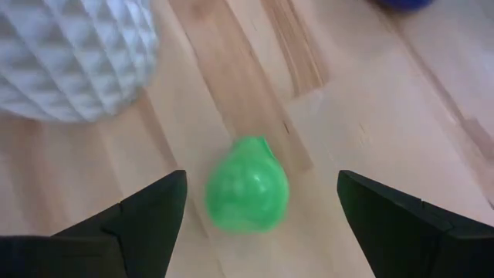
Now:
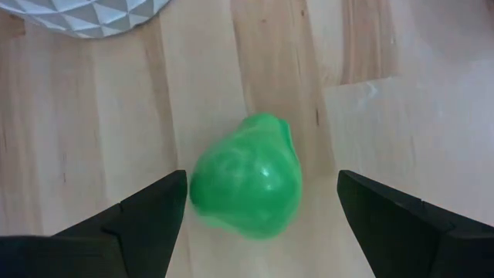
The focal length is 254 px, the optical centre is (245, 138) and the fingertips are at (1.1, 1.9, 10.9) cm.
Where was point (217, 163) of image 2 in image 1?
[220, 182]
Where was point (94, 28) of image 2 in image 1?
[100, 111]
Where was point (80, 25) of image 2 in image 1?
[89, 112]
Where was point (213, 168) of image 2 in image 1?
[218, 187]
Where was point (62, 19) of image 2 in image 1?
[75, 111]
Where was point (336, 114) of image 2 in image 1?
[299, 121]
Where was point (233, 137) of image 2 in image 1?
[227, 160]
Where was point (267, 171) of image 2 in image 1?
[258, 176]
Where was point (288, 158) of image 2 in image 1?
[271, 164]
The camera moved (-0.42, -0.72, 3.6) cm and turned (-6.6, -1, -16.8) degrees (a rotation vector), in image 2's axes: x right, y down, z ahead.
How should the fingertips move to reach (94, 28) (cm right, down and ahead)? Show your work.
Same point in image 1: (100, 111)
Lens distortion: small
With the camera's turn undone = (100, 111) rotated by (6.6, 1, 16.8) degrees = (120, 40)
Disparity in x = 120 − 94 = 26 px
Pixels from centre = 120 − 245 = -125 px
Depth = (focal length × move right − pixels from centre × move ahead) / disparity = (254 × (-0.42) − (-125) × 3.6) / 26 = (-106.68 − (-450)) / 26 = 343.32 / 26 = 13.2 cm
Right of the camera ≈ -8.0 cm
Down from the camera ≈ -5.8 cm
From the fingertips = (right, down, depth) − fingertips = (-8.0, -5.8, 13.2) − (1.1, 1.9, 10.9) = (-9.1, -7.7, 2.3) cm
Between the fingers? no
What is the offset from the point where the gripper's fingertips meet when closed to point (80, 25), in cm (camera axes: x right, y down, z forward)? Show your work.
Same point in image 1: (89, 112)
Lens distortion: small
With the camera's turn undone = (89, 112) rotated by (6.6, 1, 16.8) degrees = (109, 38)
Disparity in x = 109 − 80 = 29 px
Pixels from centre = 109 − 245 = -136 px
Depth = (focal length × move right − pixels from centre × move ahead) / disparity = (254 × (-0.42) − (-136) × 3.6) / 29 = (-106.68 − (-489.6)) / 29 = 382.92 / 29 = 13.2 cm
Right of the camera ≈ -8.7 cm
Down from the camera ≈ -6.0 cm
From the fingertips = (right, down, depth) − fingertips = (-8.7, -6.0, 13.2) − (1.1, 1.9, 10.9) = (-9.8, -7.9, 2.3) cm
Between the fingers? no
